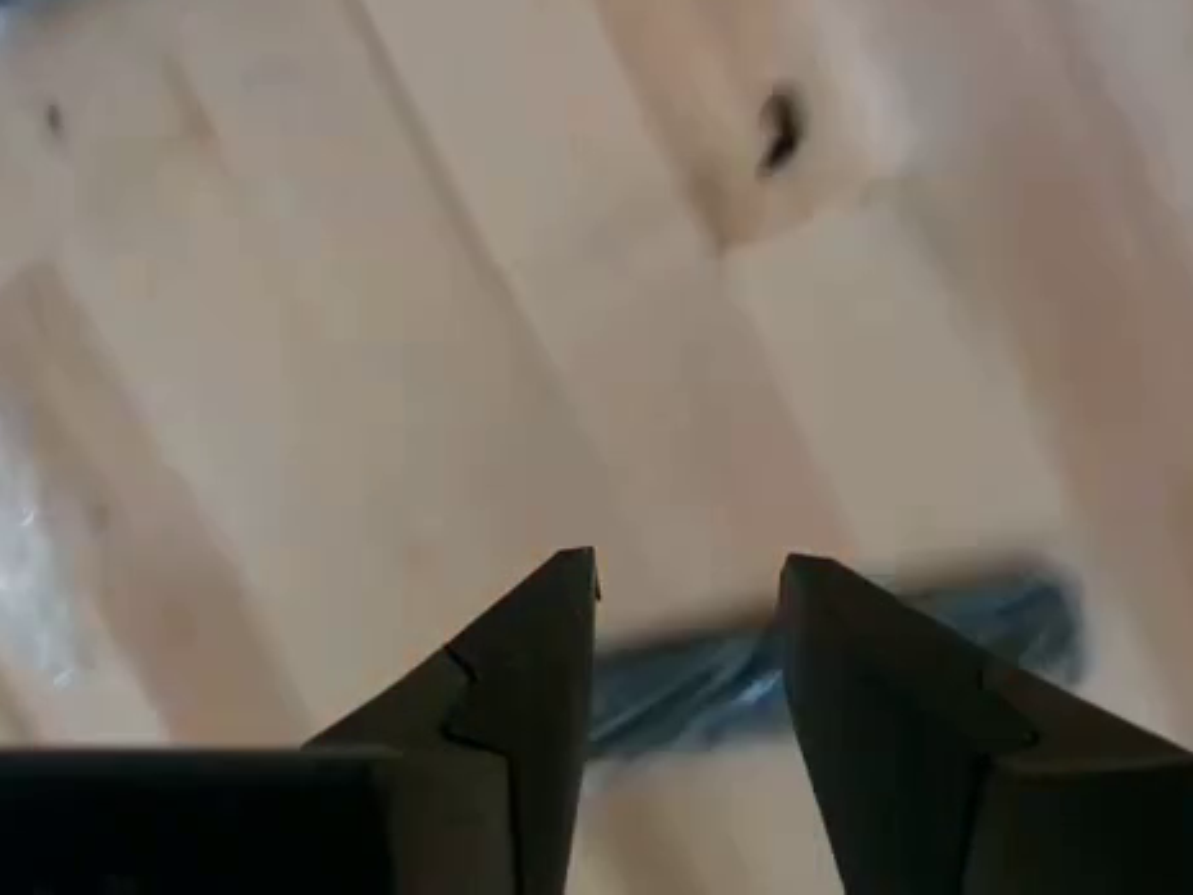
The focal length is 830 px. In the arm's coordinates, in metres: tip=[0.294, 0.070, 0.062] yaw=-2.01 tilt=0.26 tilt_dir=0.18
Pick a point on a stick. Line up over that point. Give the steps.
Stick: at (1014, 621)
Spot straight below the gripper: (709, 473)
Gap right in the picture: about 0.066 m
Gap up in the picture: about -0.030 m
Picture right, in the arm's axes = (cos(yaw), sin(yaw)) = (cos(-2.01), sin(-2.01)) = (-0.425, -0.905)
Picture up, in the arm's axes = (-sin(yaw), cos(yaw)) = (0.905, -0.425)
Move = gap right * picture right + gap up * picture up = 0.066 * (-0.425, -0.905) + (-0.030) * (0.905, -0.425) = (-0.055, -0.047) m
Goal = tip + move = (0.294, 0.070) + (-0.055, -0.047) = (0.239, 0.023) m
Distance to move = sqrt((-0.055)^2 + (-0.047)^2) = 0.072 m
Lined up before the move (within 0.02 m)? 0.072 >= 0.02, so no
